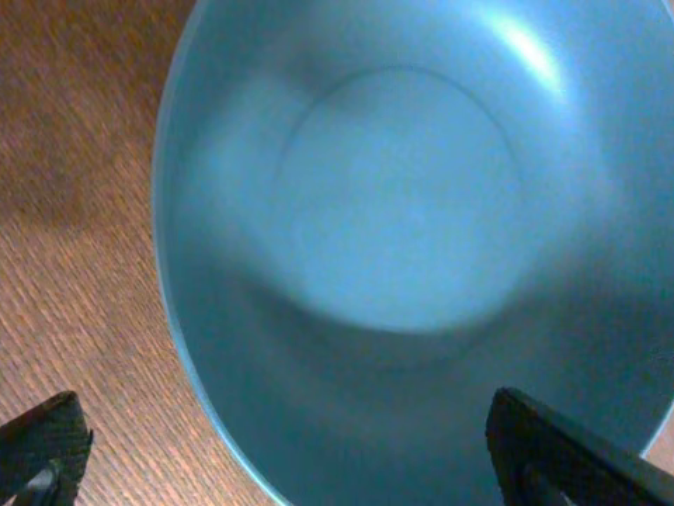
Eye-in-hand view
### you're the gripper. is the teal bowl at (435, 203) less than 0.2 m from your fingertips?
Yes.

